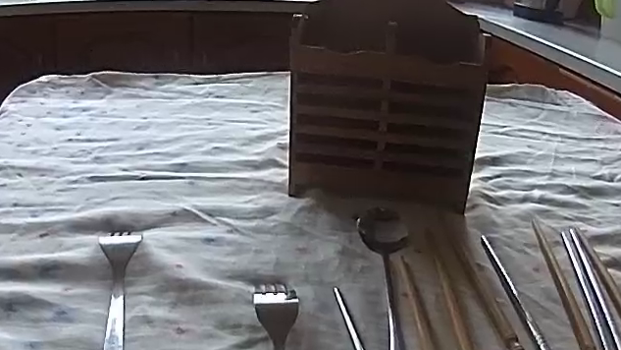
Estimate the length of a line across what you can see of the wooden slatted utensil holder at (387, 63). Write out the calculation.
Real span ~ 14.4 cm
Edges: (290, 71), (484, 92)
Span in pixels = sqrt((484 - 290)**2 + (92 - 71)**2) = 195 px
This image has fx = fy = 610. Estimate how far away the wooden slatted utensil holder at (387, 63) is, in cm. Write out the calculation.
Depth = focal length * real span / span in pixels = 610 * 14.4 / 195 = 45.0 cm
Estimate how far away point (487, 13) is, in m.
1.524
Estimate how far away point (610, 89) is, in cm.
88.0
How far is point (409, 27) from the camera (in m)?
0.467
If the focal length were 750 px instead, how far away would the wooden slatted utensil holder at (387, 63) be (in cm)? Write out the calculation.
Depth = focal length * real span / span in pixels = 750 * 14.4 / 195 = 55.4 cm
